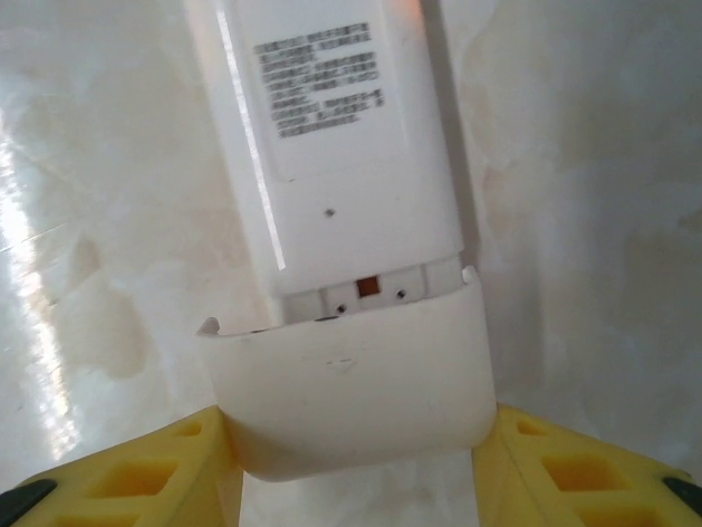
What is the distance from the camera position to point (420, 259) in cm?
10.9

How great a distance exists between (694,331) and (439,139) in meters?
0.11

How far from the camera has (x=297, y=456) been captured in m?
0.09

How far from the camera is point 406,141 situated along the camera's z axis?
103mm

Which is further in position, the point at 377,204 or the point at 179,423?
the point at 377,204

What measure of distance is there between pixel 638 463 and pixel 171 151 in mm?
120

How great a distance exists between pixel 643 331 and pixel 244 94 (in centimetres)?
13.6

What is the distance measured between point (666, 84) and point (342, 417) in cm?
13.2

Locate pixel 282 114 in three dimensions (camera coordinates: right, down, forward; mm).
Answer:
(-15, -34, 100)

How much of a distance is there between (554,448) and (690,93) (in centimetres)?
11.8

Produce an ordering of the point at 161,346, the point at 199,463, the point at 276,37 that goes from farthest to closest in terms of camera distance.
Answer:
the point at 161,346 > the point at 276,37 > the point at 199,463

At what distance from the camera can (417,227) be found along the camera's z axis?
0.11m

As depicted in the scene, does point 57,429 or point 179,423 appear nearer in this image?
point 179,423

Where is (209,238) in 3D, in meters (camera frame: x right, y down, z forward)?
(-0.038, -0.007, 0.119)

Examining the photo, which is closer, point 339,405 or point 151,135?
point 339,405

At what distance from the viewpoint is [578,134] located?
0.413 feet

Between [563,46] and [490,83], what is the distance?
0.02 metres

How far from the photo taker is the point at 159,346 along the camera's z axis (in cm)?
12.2

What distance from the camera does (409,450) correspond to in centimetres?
8.3

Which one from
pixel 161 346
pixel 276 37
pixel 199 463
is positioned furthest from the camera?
pixel 161 346

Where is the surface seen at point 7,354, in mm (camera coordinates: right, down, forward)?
(-93, 25, 118)

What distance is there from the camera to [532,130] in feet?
0.41

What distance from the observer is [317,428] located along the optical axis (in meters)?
0.08
